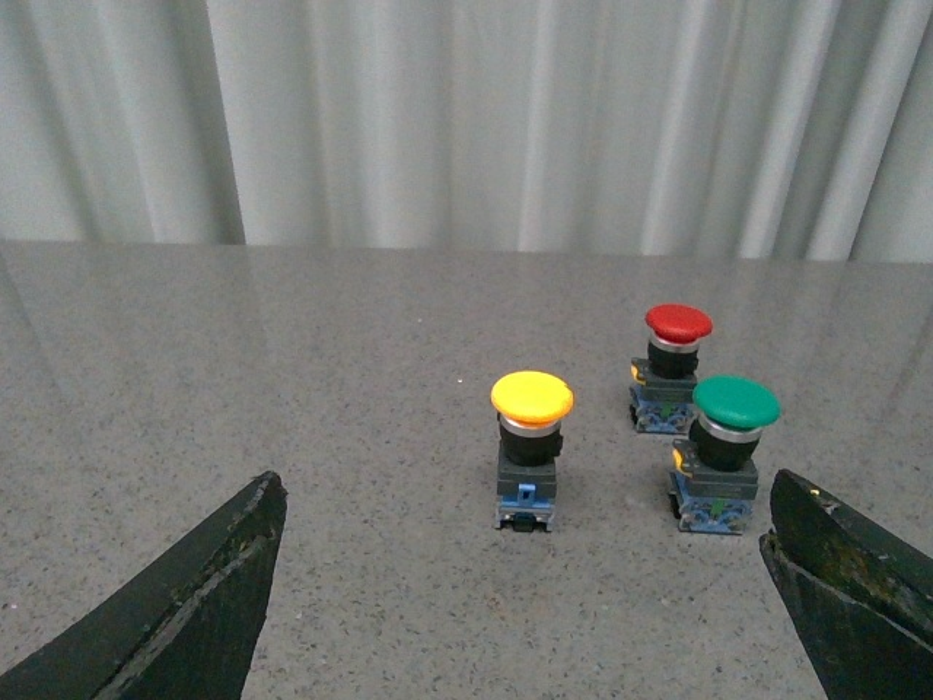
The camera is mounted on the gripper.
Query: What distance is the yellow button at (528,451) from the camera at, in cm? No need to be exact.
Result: 27cm
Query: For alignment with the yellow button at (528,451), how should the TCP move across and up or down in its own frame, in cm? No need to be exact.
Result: right by 2cm and down by 11cm
